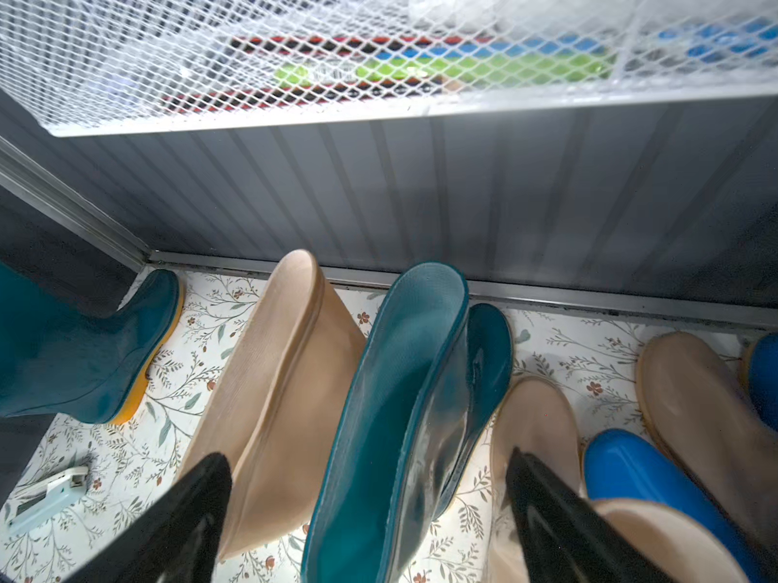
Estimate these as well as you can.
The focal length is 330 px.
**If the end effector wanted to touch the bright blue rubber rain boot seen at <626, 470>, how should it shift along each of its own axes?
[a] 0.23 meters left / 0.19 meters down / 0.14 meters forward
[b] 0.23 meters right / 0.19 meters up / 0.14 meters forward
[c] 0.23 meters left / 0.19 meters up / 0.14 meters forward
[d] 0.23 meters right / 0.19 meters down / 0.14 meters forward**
d

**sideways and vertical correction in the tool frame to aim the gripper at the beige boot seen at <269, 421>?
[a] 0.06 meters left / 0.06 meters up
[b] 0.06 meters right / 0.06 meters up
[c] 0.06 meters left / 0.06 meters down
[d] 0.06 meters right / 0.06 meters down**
c

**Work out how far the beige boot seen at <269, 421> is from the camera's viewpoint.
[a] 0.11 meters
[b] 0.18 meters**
b

